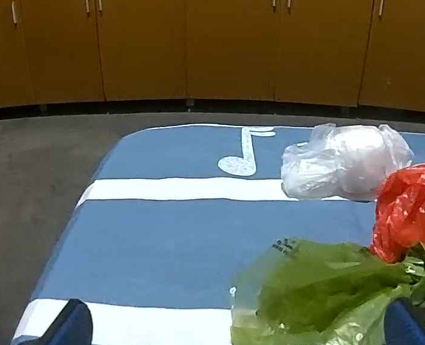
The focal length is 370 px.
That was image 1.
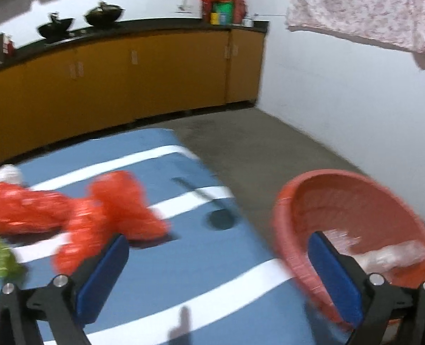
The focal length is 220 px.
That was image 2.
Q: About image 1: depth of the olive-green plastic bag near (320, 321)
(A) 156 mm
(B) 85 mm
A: A
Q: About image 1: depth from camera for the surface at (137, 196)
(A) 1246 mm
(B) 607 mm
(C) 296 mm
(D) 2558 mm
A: C
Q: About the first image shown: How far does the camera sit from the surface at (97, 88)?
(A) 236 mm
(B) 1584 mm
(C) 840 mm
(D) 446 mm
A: B
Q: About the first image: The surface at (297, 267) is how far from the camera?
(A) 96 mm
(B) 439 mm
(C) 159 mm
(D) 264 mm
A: C
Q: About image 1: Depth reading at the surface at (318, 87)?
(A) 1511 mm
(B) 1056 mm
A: A
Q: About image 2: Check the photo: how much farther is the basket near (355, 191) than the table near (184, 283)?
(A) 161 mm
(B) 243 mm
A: A
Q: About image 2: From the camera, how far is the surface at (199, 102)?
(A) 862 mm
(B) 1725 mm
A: B
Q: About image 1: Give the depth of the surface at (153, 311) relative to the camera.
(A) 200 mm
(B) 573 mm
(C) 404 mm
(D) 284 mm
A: A
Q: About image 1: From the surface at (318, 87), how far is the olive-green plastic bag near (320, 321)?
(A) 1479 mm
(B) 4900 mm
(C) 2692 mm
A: A
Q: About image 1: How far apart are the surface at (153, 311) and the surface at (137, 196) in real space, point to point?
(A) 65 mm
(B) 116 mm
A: B
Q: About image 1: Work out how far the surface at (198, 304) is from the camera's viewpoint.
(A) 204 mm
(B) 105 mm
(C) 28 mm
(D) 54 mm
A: A
